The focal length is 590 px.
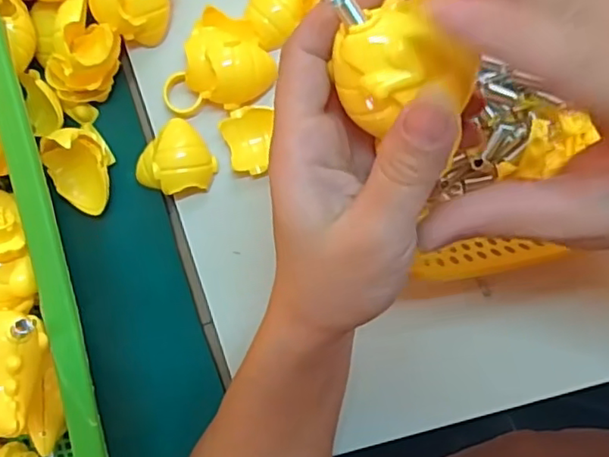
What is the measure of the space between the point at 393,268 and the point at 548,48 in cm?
8.4

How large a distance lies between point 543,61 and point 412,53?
0.041m

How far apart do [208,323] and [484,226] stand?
0.213 m

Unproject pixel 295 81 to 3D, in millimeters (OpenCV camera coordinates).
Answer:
(-4, -52, 215)

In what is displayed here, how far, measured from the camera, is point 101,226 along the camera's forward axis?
0.372 meters

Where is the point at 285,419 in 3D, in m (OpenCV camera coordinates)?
(-0.010, 0.091, 0.273)

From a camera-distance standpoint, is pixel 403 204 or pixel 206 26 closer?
pixel 403 204

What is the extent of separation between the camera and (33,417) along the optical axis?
0.312 meters

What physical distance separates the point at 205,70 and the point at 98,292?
0.158 m

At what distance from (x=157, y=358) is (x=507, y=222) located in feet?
0.839

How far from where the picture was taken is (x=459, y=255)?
1.032 feet

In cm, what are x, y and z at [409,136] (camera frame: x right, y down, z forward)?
(3.2, -2.9, 19.5)

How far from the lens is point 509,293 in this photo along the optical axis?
1.212 feet

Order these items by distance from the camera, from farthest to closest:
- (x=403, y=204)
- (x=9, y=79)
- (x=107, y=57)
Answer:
(x=107, y=57)
(x=9, y=79)
(x=403, y=204)

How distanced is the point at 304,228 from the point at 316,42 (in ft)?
0.217

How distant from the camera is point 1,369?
0.260m

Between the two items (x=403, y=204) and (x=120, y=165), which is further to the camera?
(x=120, y=165)

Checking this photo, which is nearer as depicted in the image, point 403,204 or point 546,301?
point 403,204

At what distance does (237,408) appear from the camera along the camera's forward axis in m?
0.281

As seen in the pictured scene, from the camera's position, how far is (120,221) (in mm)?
375

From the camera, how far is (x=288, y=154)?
21.6cm

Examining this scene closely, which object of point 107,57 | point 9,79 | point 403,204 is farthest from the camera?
point 107,57

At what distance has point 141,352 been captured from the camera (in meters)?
0.382
